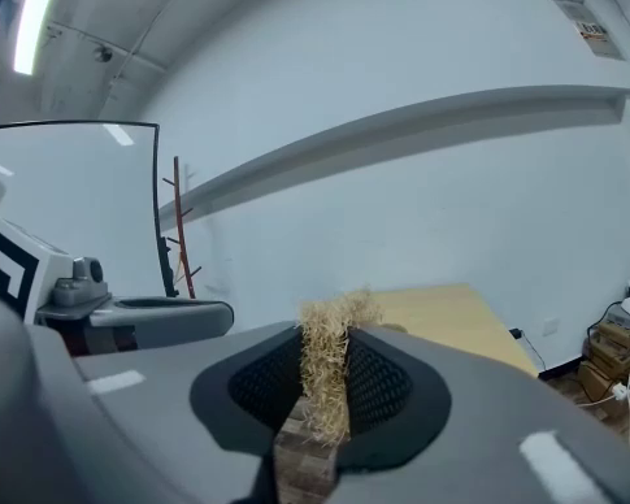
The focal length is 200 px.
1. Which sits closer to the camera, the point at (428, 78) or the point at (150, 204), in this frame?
The closer one is the point at (428, 78).
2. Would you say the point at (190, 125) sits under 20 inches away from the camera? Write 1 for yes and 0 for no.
0
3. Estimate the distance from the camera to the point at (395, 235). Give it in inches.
30.7 inches, roughly.
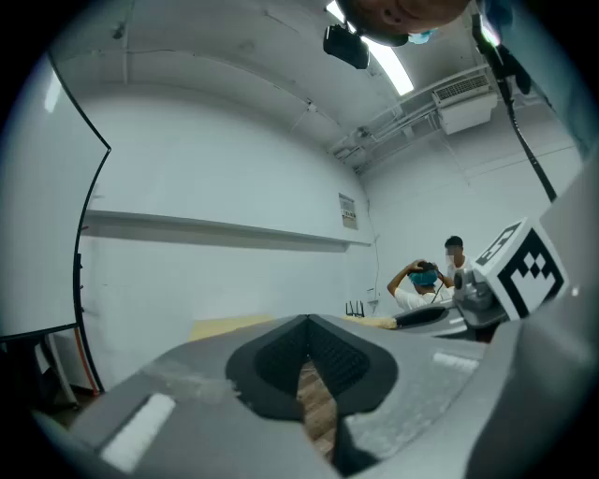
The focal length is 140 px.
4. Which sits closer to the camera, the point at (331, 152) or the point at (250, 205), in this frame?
The closer one is the point at (250, 205).
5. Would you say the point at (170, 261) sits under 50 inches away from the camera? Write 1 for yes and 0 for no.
1
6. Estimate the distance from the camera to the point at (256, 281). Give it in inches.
44.9 inches, roughly.
